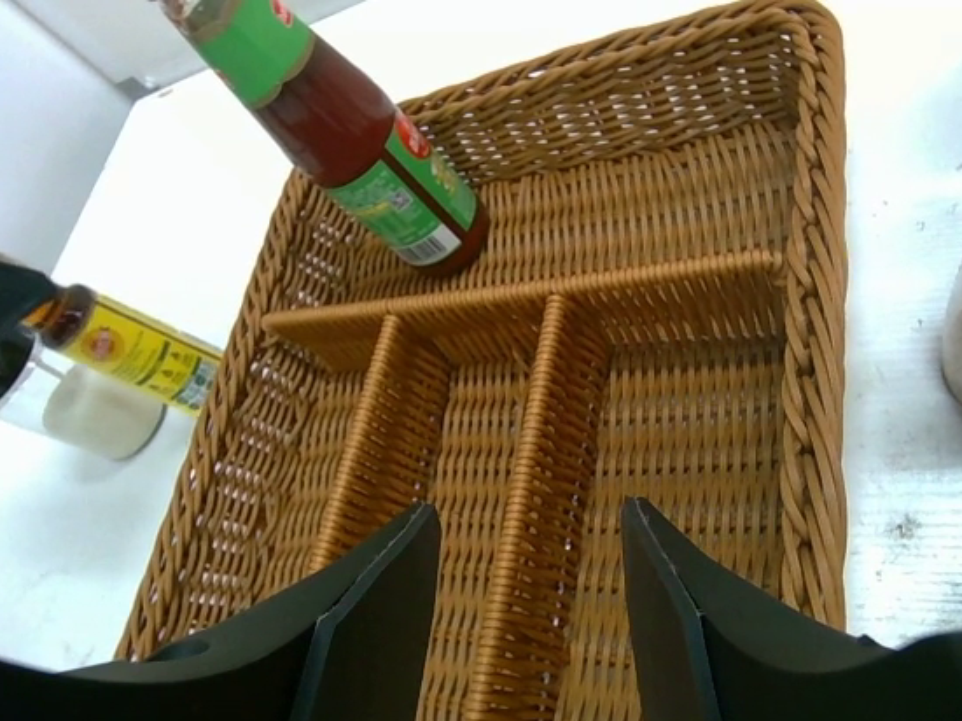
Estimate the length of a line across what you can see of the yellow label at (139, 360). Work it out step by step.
Physical span ≈ 3.6 cm
Endpoints: (129, 383), (157, 323)
Apparent span = sqrt((157 - 129)^2 + (383 - 323)^2) = 66 px
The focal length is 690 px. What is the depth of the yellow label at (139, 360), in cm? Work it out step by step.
Distance = focal length * physical span / apparent span = 690 * 3.6 / 66 = 37.6 cm
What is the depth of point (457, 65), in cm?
46.5
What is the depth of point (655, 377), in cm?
29.5
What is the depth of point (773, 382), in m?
0.269
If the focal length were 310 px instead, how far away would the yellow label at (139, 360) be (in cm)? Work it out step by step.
Distance = focal length * physical span / apparent span = 310 * 3.6 / 66 = 16.9 cm
